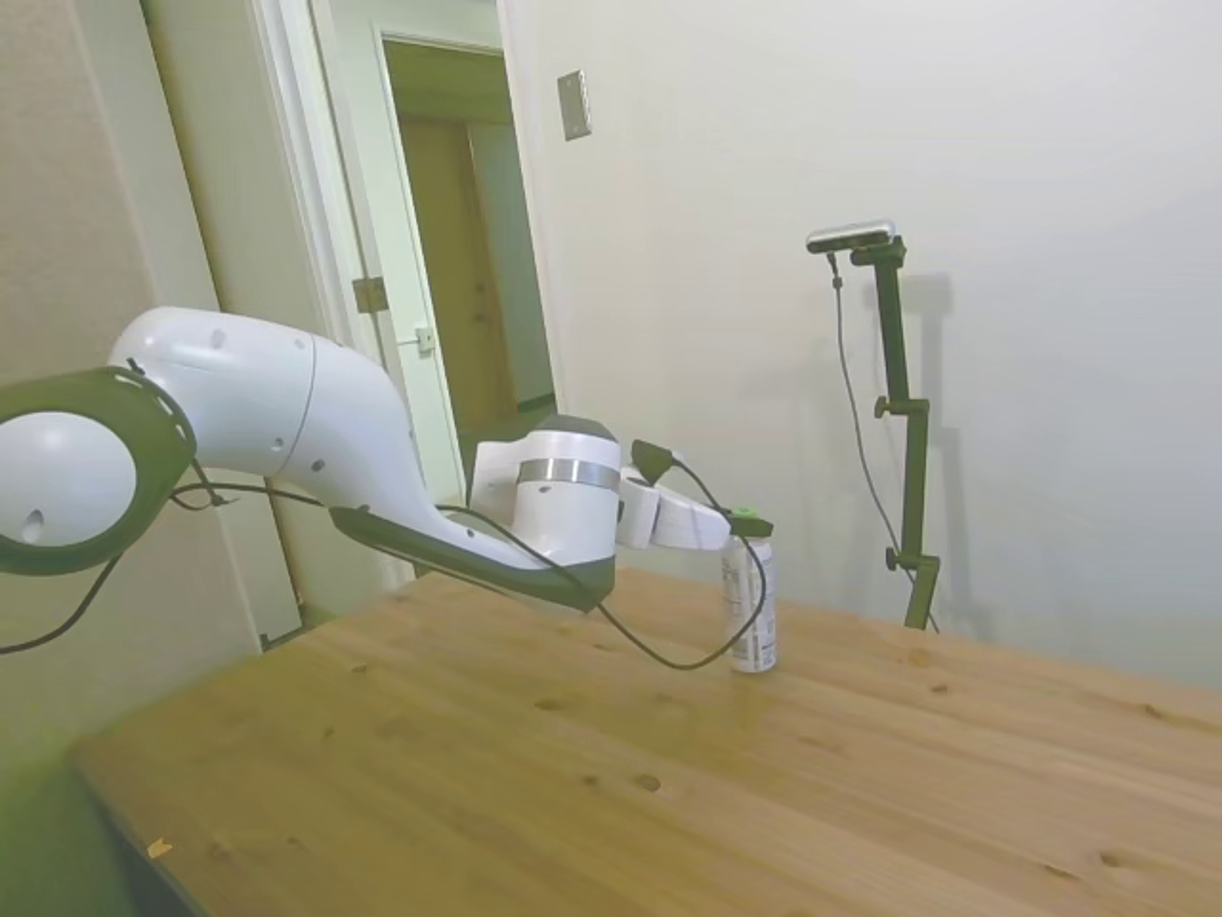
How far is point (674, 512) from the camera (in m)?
0.738
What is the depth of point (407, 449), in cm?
55.0
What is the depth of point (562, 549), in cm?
64.4
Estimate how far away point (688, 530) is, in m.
0.741
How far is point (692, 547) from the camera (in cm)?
74.4
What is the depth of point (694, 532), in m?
0.742
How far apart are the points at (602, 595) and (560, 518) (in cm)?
7.8
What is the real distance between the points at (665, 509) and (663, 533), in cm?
2.5
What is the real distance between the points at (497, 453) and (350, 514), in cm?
20.0
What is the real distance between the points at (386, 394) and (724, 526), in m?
0.366
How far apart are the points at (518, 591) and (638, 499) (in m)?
0.168
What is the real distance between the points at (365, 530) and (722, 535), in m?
0.356
